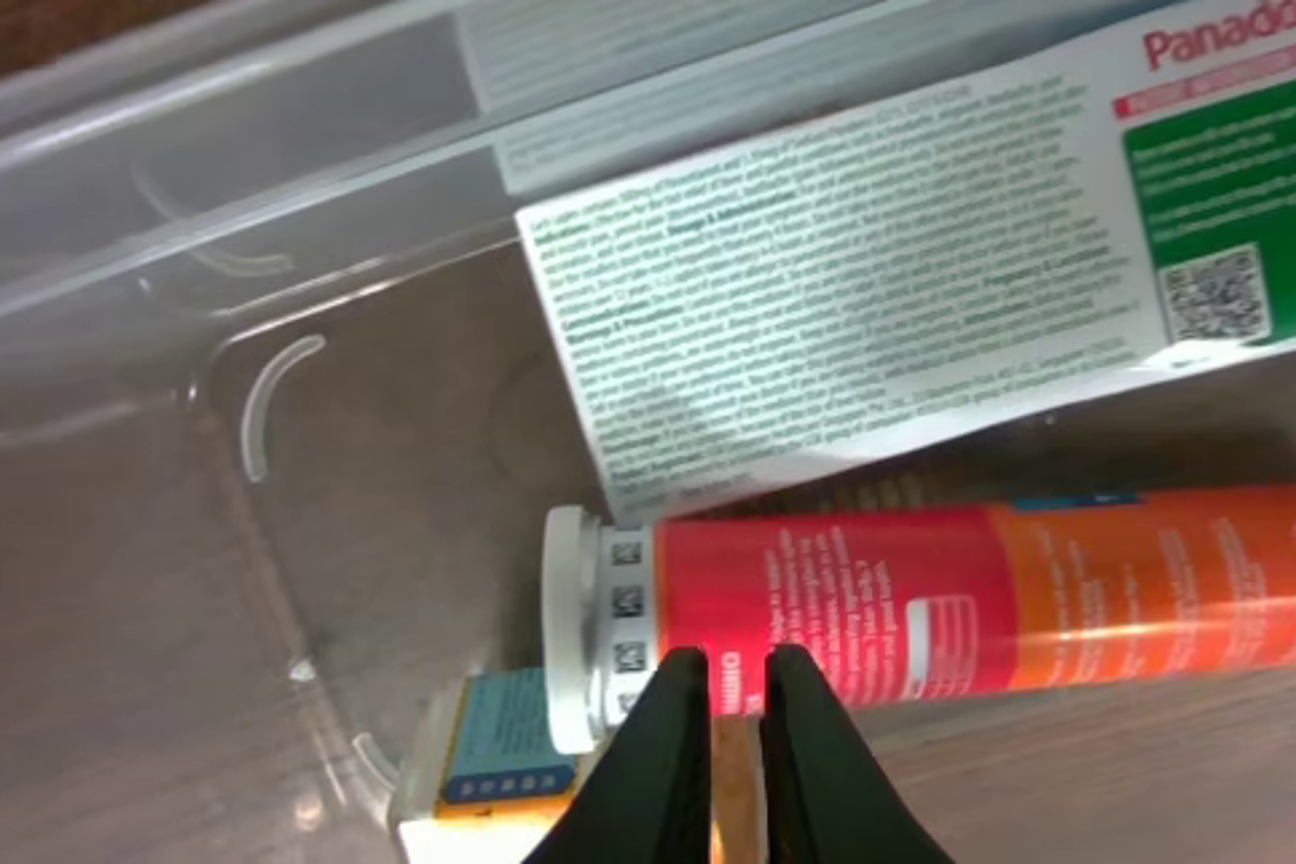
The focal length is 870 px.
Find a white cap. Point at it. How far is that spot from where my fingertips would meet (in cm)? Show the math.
Where the fingertips would meet: pixel (734, 690), depth ≈ 9.5 cm
White cap: pixel (572, 527), depth ≈ 12.4 cm
Ahead = object depth - fingertip depth = 12.4 - 9.5 = 2.9 cm
Right of the fingertips ≈ -2.3 cm
Down from the fingertips ≈ -1.3 cm
Total distance = √(ahead² + right² + down²) = √(2.9² + (-2.3)² + (-1.3)²) = 3.9 cm
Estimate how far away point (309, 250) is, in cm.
15.4
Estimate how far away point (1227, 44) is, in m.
0.114
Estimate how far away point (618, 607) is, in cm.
11.9
